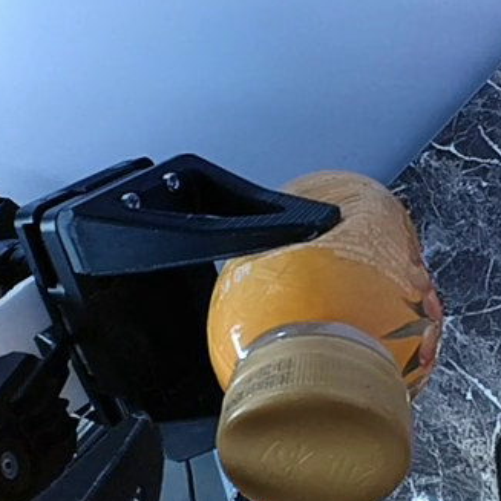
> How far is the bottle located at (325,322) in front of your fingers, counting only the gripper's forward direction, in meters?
0.023 meters
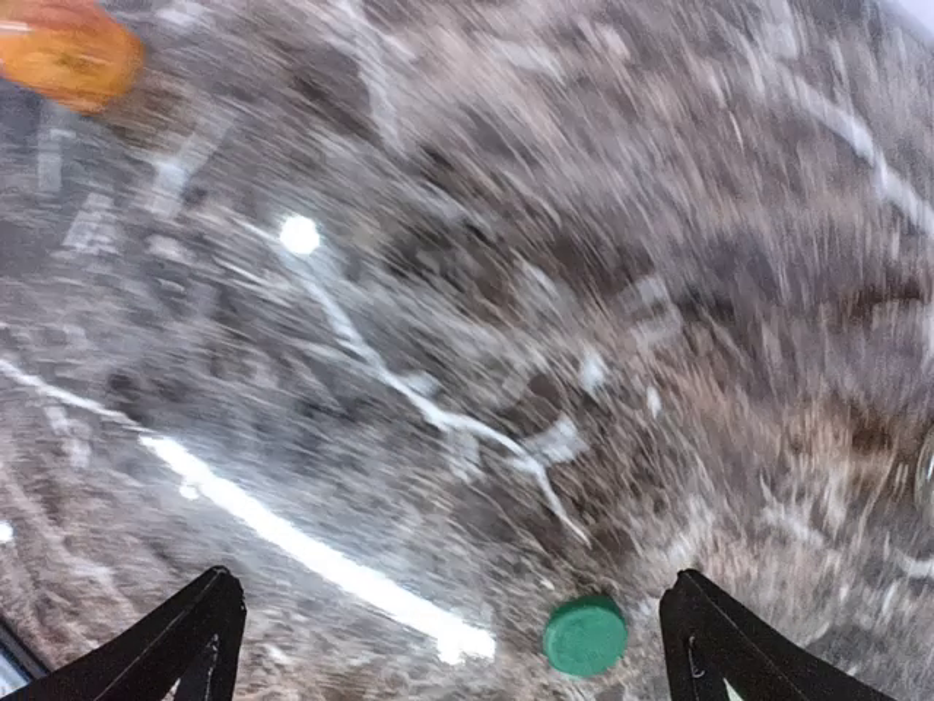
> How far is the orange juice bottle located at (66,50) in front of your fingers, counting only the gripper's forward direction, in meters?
0.170 meters
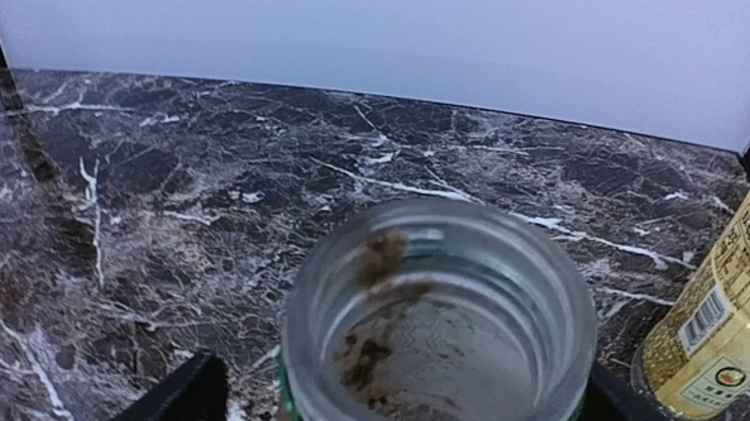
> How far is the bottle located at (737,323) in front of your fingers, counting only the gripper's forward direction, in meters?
0.022 meters
